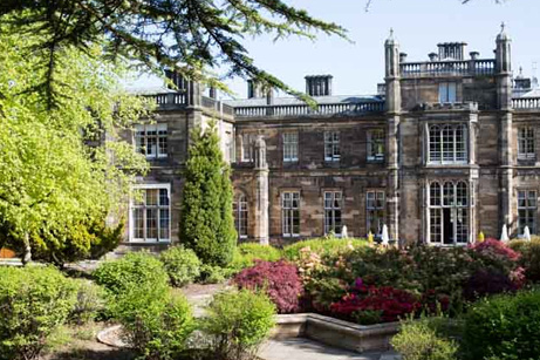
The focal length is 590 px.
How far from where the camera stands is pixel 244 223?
34.3 m

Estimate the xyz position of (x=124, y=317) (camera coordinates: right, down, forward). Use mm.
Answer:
(-2087, 2003, 8852)

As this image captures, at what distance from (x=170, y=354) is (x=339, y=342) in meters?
3.33

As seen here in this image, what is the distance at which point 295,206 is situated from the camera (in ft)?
111

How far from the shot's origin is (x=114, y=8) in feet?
18.9

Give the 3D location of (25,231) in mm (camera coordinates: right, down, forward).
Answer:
(-6047, 1302, 15481)

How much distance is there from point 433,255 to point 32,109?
933 cm

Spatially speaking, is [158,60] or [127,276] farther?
[127,276]

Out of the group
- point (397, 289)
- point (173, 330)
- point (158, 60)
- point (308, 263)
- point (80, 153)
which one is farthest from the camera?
point (80, 153)

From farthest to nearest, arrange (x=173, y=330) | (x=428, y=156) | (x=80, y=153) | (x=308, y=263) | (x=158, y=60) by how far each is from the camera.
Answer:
1. (x=428, y=156)
2. (x=80, y=153)
3. (x=308, y=263)
4. (x=173, y=330)
5. (x=158, y=60)

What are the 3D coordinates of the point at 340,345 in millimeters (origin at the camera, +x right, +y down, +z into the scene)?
(1284, 2990, 10563)

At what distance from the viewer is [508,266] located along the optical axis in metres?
13.4

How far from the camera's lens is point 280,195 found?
1344 inches

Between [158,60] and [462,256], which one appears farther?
[462,256]

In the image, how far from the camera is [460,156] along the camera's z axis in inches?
1205

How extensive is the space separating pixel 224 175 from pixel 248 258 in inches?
130

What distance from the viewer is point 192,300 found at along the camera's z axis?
626 inches

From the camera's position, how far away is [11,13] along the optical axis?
5893mm

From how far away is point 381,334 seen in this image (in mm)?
10397

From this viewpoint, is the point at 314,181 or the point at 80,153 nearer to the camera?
the point at 80,153

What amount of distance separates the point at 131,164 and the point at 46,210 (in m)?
9.94

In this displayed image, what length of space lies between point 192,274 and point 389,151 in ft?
51.7

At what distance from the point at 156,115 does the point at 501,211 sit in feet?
63.2
